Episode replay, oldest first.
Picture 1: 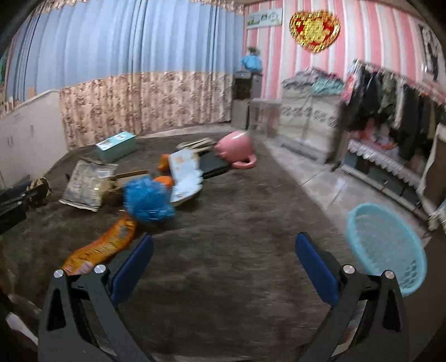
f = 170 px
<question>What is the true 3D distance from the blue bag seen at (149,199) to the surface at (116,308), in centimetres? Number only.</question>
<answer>19.0</answer>
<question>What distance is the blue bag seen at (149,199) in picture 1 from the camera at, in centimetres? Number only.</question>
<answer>22.1</answer>
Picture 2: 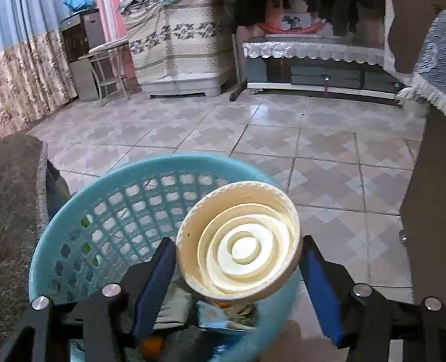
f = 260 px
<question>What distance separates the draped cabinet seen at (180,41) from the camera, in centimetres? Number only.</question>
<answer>167.8</answer>
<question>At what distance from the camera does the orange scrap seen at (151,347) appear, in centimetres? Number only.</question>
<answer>29.0</answer>
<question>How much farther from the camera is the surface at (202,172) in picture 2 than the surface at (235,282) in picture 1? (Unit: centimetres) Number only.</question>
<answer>12.5</answer>
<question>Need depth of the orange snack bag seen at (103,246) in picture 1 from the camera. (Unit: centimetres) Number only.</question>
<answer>18.3</answer>
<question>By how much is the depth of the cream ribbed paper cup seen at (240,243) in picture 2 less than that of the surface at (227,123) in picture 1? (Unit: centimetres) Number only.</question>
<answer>299.4</answer>
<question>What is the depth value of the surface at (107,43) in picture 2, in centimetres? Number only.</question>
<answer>210.9</answer>
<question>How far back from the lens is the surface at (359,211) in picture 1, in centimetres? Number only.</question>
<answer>29.1</answer>
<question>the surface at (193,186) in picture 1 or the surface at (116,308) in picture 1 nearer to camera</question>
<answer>surface at (116,308) in picture 1</answer>
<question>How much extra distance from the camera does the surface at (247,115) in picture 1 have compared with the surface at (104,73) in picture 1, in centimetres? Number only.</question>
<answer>119.7</answer>
